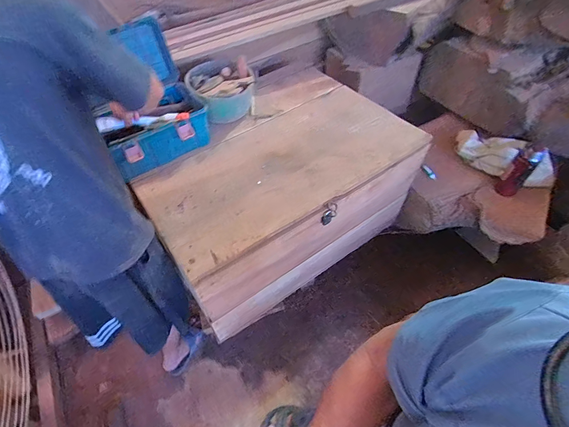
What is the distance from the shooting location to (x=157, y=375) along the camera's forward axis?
4.466 feet

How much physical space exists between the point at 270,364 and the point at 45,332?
1012mm

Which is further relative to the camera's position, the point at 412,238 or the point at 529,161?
the point at 412,238

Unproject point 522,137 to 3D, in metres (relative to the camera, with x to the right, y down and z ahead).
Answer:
(1.222, -0.394, 1.771)

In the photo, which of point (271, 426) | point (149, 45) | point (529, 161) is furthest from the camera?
point (529, 161)

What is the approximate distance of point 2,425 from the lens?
65.0 centimetres

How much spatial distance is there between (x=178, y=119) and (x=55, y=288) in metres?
0.63

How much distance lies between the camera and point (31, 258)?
71.6 cm

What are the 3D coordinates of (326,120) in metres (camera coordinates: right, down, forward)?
(0.160, -0.366, 1.284)

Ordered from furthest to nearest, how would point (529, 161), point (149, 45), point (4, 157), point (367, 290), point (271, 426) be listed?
point (367, 290) → point (529, 161) → point (271, 426) → point (149, 45) → point (4, 157)

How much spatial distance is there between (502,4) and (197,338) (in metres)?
1.88

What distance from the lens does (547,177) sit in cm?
149.0

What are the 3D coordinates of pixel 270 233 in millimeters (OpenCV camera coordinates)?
(-44, 62, 980)

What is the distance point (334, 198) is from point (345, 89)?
1.867ft

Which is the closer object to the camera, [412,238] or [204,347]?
[204,347]

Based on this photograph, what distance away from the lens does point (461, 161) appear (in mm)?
1563

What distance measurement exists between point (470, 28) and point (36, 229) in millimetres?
1728

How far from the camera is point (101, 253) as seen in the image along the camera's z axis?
744 millimetres

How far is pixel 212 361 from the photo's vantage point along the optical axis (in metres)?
1.41

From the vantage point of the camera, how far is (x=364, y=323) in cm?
160.3

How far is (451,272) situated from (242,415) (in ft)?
4.09

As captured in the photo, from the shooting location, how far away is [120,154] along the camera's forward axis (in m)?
1.00

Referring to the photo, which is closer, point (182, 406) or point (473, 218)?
point (182, 406)
